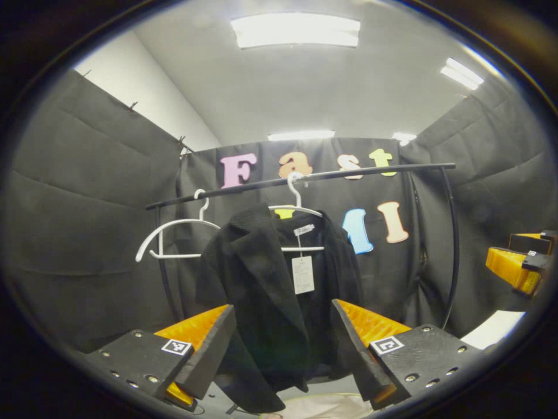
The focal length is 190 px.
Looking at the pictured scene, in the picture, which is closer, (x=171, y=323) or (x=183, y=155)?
(x=171, y=323)

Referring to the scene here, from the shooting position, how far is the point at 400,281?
2.815 feet

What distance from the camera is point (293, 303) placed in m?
0.264

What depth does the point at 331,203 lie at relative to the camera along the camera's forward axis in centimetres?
113.8

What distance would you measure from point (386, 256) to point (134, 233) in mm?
1450

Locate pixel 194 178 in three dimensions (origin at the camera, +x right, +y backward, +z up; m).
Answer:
(-0.649, -1.308, 0.267)

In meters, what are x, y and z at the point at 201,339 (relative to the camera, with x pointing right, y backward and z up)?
(-0.050, -0.084, -0.095)

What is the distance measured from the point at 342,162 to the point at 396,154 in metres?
0.435

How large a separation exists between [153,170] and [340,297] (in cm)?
129.7

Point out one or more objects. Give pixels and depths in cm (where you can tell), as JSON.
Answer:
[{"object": "empty white hanger", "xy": [171, 238]}, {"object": "white paper tag", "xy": [303, 275], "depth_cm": 39.8}, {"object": "hamper", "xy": [317, 404]}, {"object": "dark rail", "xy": [305, 178], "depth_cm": 43.2}, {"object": "black jacket", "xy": [269, 302], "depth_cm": 27.4}]

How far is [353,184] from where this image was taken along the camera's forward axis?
113.7 centimetres

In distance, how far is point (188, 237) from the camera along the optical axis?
112.5 cm

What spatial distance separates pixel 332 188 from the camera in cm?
117.0

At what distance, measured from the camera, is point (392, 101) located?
5.993 feet

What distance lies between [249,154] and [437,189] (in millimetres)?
1392

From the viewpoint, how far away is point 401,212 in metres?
0.980

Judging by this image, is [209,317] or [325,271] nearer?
[209,317]

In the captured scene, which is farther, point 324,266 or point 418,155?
point 418,155
